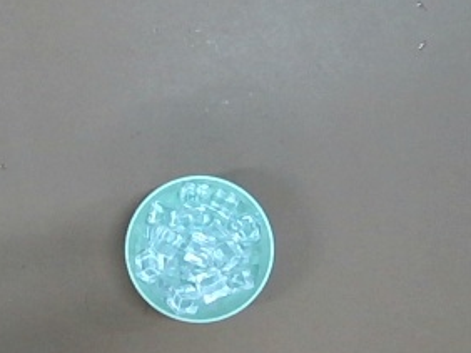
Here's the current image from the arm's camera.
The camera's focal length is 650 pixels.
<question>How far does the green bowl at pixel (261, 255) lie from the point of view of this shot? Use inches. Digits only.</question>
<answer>23.1</answer>
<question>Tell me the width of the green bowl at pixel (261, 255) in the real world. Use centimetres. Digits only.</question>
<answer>13.3</answer>
